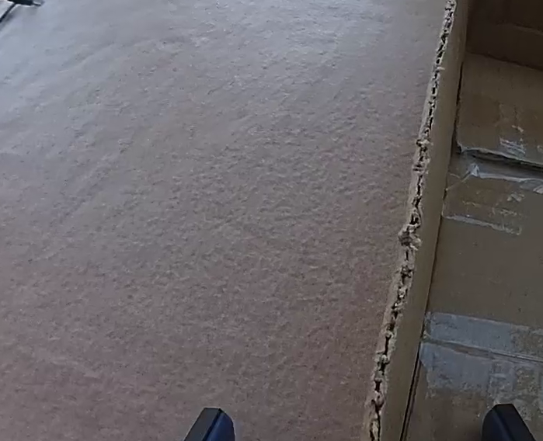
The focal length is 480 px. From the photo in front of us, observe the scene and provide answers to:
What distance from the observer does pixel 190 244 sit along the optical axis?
0.165m

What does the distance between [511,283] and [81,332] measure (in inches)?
5.58

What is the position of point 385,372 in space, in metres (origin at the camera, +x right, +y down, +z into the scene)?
(0.018, 0.024, 0.072)

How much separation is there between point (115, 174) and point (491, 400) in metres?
0.162

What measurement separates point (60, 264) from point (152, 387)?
64 millimetres

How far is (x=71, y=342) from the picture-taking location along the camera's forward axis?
0.481ft

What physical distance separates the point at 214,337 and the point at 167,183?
0.069 meters

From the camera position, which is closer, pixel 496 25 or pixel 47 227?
pixel 47 227

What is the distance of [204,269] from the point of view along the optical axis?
157 mm

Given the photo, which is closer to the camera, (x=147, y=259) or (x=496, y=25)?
(x=147, y=259)

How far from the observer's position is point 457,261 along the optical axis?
14.4cm

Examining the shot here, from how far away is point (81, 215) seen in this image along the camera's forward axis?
0.180 metres

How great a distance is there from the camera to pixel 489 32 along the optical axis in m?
0.208

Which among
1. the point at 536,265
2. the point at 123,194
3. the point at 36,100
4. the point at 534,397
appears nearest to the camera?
the point at 534,397

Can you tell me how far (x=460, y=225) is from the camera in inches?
6.02

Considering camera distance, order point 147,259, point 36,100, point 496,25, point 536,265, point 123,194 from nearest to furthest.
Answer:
1. point 536,265
2. point 147,259
3. point 123,194
4. point 496,25
5. point 36,100

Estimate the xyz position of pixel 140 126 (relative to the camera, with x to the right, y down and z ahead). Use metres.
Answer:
(-0.059, -0.043, 0.208)

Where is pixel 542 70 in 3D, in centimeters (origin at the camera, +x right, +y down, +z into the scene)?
(13.2, -8.2, 20.6)

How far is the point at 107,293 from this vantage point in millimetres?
156

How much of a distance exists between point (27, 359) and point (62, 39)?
0.219 metres

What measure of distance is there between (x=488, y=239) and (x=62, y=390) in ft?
0.489

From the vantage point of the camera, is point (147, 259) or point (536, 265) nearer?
point (536, 265)

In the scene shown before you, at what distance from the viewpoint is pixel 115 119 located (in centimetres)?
21.4
